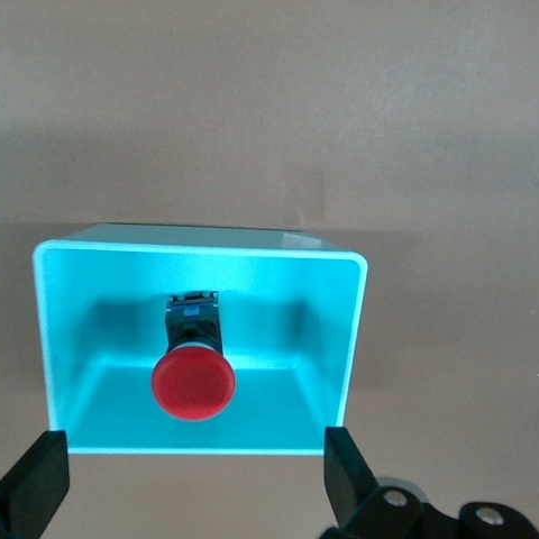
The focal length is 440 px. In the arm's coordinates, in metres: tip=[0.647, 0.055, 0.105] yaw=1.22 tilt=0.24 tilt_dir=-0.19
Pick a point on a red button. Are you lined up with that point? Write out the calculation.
Red button: at (193, 381)
Going straight down, the gripper lands at: (199, 389)
Gap right in the picture ≈ -0.003 m
Gap up in the picture ≈ 0.004 m
Picture right, in the arm's axes = (cos(yaw), sin(yaw)) = (cos(1.22), sin(1.22)) = (0.344, 0.939)
Picture up, in the arm's axes = (-sin(yaw), cos(yaw)) = (-0.939, 0.344)
Move = gap right × picture right + gap up × picture up = -0.003 × (0.344, 0.939) + 0.004 × (-0.939, 0.344) = (-0.005, -0.001) m
Target = tip + move = (0.647, 0.055) + (-0.005, -0.001) = (0.642, 0.054) m
Distance to move = √((-0.005)² + (-0.001)²) = 0.005 m
Lined up (within 0.02 m)? 0.005 < 0.02, so yes
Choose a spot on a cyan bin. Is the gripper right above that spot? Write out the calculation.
Cyan bin: at (200, 264)
Going straight down, the gripper lands at: (199, 389)
Gap right in the picture ≈ 0.000 m
Gap up in the picture ≈ 0.034 m
Picture right, in the arm's axes = (cos(yaw), sin(yaw)) = (cos(1.22), sin(1.22)) = (0.344, 0.939)
Picture up, in the arm's axes = (-sin(yaw), cos(yaw)) = (-0.939, 0.344)
Move = gap right × picture right + gap up × picture up = 0.000 × (0.344, 0.939) + 0.034 × (-0.939, 0.344) = (-0.032, 0.012) m
Target = tip + move = (0.647, 0.055) + (-0.032, 0.012) = (0.615, 0.067) m
Distance to move = √((-0.032)² + 0.012²) = 0.034 m
Lined up (within 0.02 m)? 0.034 ≥ 0.02, so no
